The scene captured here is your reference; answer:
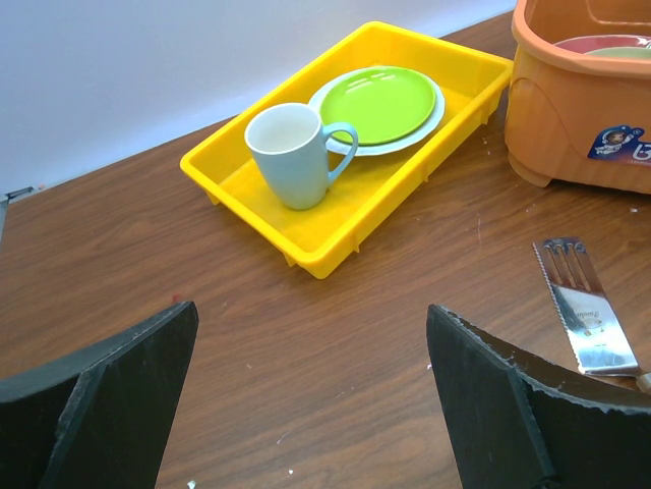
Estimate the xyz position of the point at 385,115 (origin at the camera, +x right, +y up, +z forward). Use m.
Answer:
(0.067, 0.167, 0.502)

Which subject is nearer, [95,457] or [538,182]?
[95,457]

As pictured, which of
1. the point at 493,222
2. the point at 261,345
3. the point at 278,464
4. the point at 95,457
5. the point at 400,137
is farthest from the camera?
the point at 400,137

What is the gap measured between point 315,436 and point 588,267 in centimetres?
30.4

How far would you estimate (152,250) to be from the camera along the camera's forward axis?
0.494 metres

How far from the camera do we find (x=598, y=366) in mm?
333

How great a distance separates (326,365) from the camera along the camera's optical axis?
375mm

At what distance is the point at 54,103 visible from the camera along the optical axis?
554 mm

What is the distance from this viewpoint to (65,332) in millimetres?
446

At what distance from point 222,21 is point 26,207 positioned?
39.7 cm

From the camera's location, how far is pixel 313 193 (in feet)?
1.508

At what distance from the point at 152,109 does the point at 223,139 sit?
0.616 ft

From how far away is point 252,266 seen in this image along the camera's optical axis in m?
0.454

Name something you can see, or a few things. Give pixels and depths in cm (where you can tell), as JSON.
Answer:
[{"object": "green plate", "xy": [378, 106], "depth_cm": 51.4}, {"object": "white mug", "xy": [294, 154], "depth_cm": 40.0}, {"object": "tray", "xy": [305, 250]}]

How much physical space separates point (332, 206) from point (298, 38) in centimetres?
30.6

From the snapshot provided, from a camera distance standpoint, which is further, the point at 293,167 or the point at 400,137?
the point at 400,137

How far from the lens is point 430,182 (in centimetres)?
47.8

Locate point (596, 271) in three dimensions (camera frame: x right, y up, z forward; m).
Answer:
(0.257, -0.023, 0.381)
